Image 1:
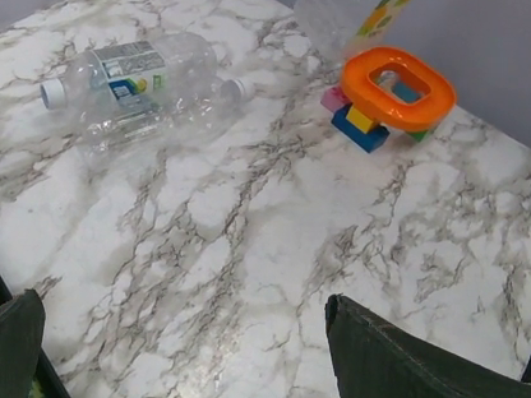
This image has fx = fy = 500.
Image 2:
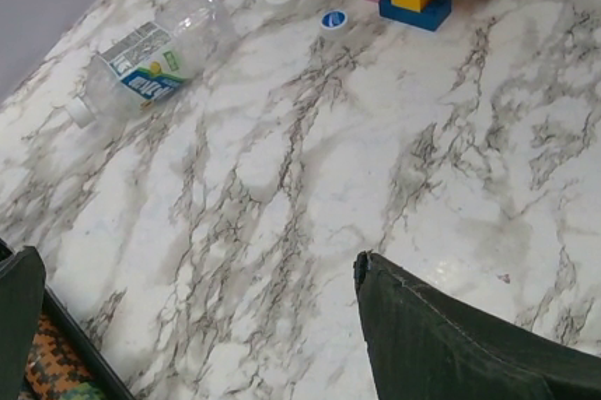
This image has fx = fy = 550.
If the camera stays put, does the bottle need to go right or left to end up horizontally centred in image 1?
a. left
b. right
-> b.
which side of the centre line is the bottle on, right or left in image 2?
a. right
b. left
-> b.
